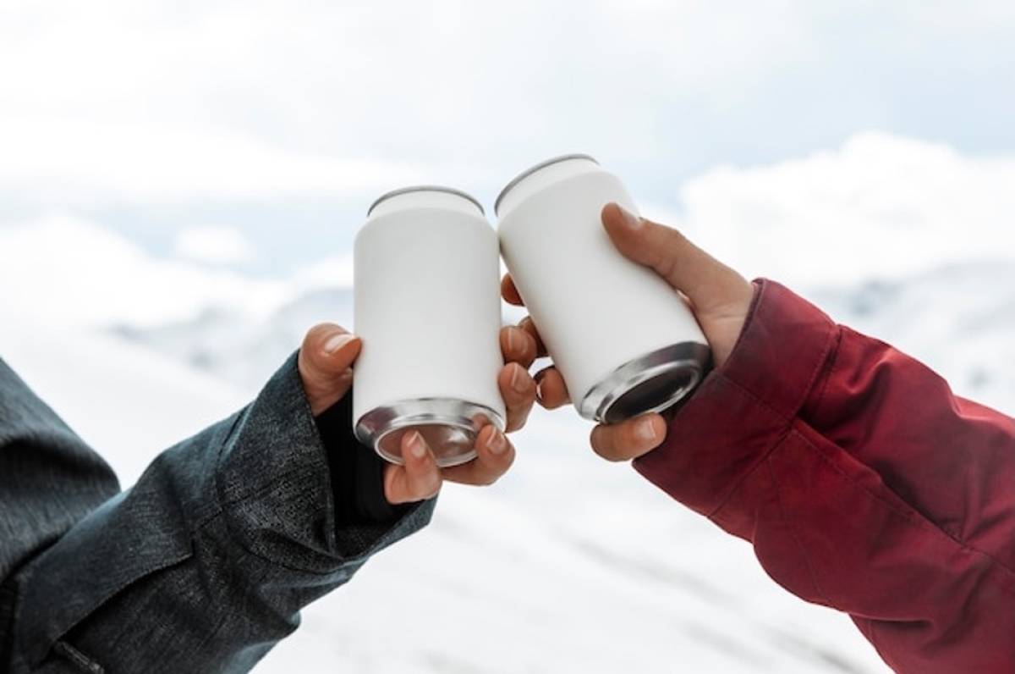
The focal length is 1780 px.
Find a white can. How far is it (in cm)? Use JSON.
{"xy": [427, 323], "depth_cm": 76.9}
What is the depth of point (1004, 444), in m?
0.828
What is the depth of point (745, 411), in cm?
83.2
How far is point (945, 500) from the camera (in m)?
0.827
